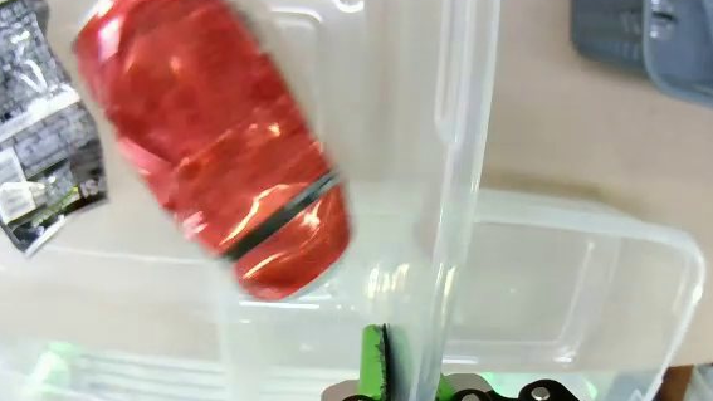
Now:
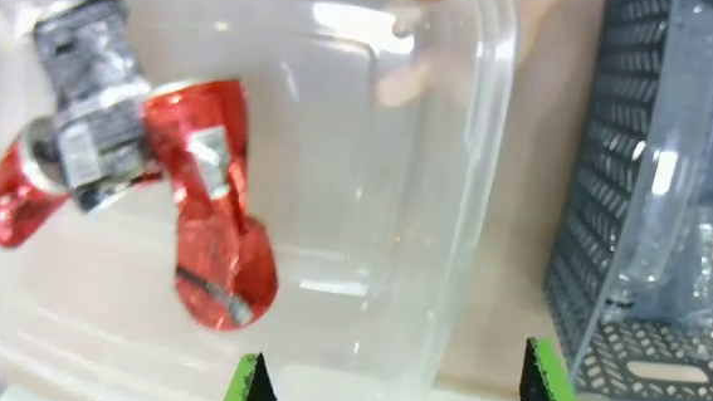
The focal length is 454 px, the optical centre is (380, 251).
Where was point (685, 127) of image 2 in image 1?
out of view
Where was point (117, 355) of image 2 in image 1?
[82, 236]
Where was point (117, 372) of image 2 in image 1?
[85, 262]
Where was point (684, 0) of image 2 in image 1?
out of view
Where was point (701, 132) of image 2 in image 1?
out of view
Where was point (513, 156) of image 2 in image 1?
out of view
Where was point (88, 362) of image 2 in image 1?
[52, 260]
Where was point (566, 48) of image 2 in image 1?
out of view
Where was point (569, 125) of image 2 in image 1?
out of view
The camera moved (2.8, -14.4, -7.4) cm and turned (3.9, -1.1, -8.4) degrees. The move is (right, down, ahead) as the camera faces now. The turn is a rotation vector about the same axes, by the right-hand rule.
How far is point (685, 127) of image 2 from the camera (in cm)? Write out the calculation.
Match in image 1: out of view, so can't triangulate
Depth ≈ 26.1 cm
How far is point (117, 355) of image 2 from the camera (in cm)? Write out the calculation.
Match in image 1: (82, 236)
Lens distortion: too large to triangulate
Depth ≈ 43.6 cm
